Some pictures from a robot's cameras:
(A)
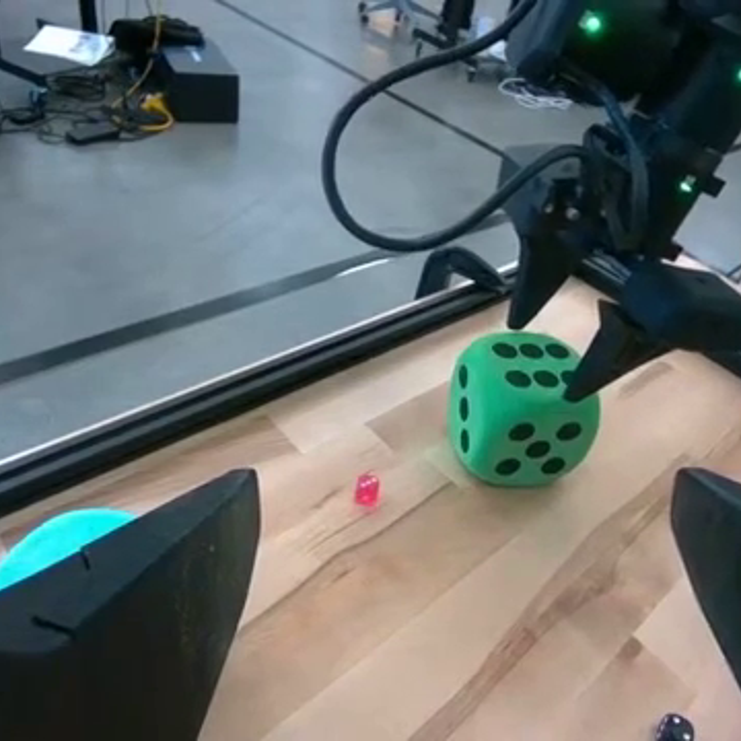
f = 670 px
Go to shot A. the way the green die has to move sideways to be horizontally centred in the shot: left.
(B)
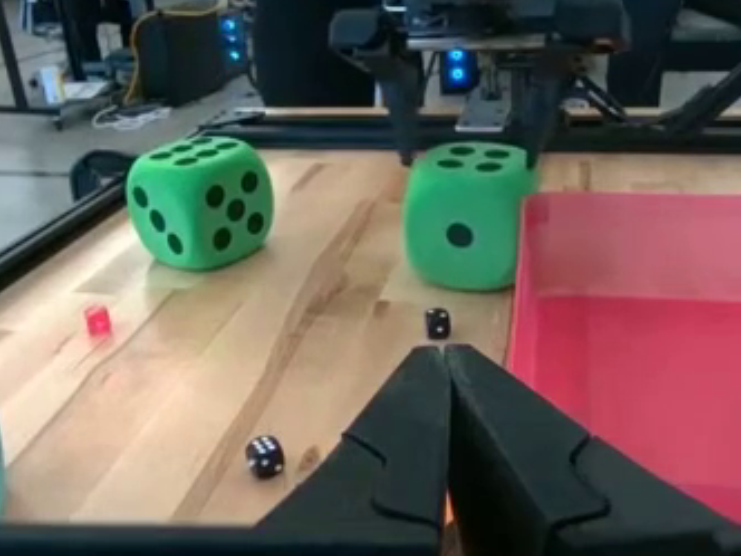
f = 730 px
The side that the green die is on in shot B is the left.
